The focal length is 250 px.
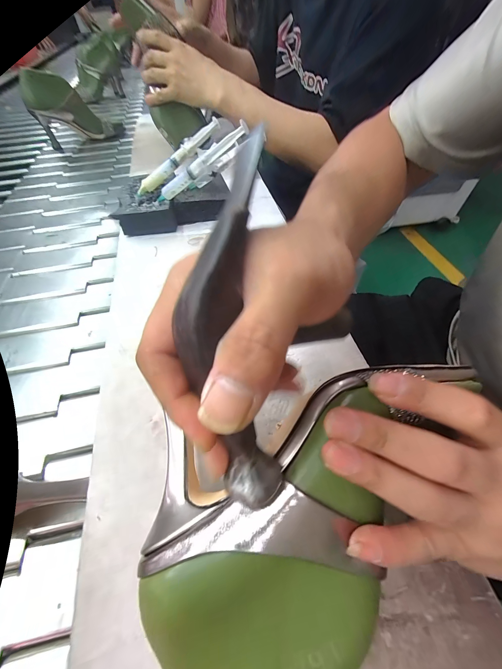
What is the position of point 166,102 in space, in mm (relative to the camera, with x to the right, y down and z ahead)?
(-164, -449, 491)

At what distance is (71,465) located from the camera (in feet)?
0.816

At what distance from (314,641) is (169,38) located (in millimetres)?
763

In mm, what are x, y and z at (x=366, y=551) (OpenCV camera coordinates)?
(53, 99, 116)

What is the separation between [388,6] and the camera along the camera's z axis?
392 mm

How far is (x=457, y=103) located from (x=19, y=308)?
549 millimetres

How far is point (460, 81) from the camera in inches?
7.84

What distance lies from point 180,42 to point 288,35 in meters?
0.313

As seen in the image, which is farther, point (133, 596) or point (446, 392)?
point (133, 596)

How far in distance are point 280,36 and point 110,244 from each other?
2.078ft

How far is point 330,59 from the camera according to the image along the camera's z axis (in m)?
0.493

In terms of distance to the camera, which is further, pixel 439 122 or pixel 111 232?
pixel 111 232

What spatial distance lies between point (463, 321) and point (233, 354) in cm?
34.4

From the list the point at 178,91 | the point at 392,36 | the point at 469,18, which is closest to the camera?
the point at 392,36

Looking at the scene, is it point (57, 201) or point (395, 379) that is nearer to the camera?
point (395, 379)

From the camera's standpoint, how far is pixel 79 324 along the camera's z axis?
1.153 feet

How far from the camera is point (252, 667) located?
114mm

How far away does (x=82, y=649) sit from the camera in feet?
0.463

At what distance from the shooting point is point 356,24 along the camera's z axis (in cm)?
42.0

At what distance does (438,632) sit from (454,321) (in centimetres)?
35.8

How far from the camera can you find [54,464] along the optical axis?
0.249 meters

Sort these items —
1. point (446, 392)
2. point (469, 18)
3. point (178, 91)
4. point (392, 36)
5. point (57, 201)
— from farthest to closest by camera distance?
point (469, 18), point (57, 201), point (178, 91), point (392, 36), point (446, 392)

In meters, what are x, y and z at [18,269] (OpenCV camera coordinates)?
(-0.393, -0.110, 0.431)
